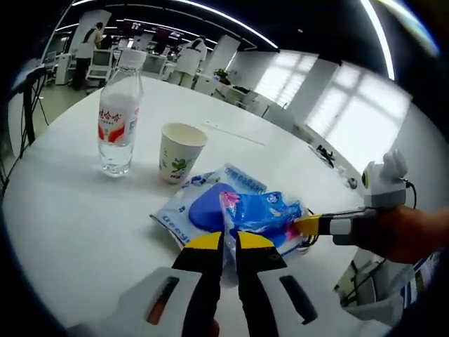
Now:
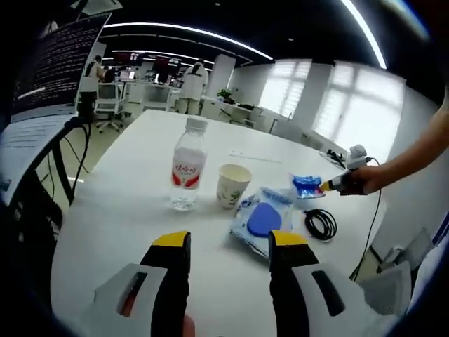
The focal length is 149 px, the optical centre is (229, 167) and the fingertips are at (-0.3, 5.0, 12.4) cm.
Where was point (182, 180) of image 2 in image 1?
[105, 132]
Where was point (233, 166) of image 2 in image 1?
[183, 125]
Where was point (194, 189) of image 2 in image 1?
[121, 146]
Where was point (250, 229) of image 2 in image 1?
[190, 217]
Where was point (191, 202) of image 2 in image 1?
[121, 166]
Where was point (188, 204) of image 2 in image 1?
[118, 168]
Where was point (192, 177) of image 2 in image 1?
[116, 129]
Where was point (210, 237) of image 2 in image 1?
[131, 217]
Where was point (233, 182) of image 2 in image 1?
[175, 144]
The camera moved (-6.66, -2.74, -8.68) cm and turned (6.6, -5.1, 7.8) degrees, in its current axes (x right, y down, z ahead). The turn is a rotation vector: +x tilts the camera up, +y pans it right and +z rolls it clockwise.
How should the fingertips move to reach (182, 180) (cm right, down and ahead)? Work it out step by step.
In image 1: (105, 132)
Lens distortion: too large to triangulate
Depth by eye ≈ 23.3 cm
Right of the camera ≈ -7.6 cm
Down from the camera ≈ 2.1 cm
Offset = (right, down, depth) - fingertips = (-7.6, 2.1, 23.3) - (-0.3, 5.0, 12.4) = (-7.3, -2.9, 10.9) cm
Between the fingers? no
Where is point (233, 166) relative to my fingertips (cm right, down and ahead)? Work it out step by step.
In image 1: (183, 125)
Lens distortion: small
Without the rotation = (183, 125) rotated by (-6.6, 5.1, -7.8) degrees = (194, 149)
Parallax in x = 194 - 233 = -39 px
Pixels from centre = 194 - 229 = -35 px
Depth = (focal length × move right - pixels from centre × move ahead) / parallax = (149 × (-6.66) - (-35) × (-8.68)) / (-39) = (-992.34 - 303.8) / (-39) = -1296.14 / (-39) = 33.2 cm
Right of the camera ≈ 0.9 cm
Down from the camera ≈ -0.4 cm
Offset = (right, down, depth) - fingertips = (0.9, -0.4, 33.2) - (-0.3, 5.0, 12.4) = (1.2, -5.4, 20.8) cm
Between the fingers? no
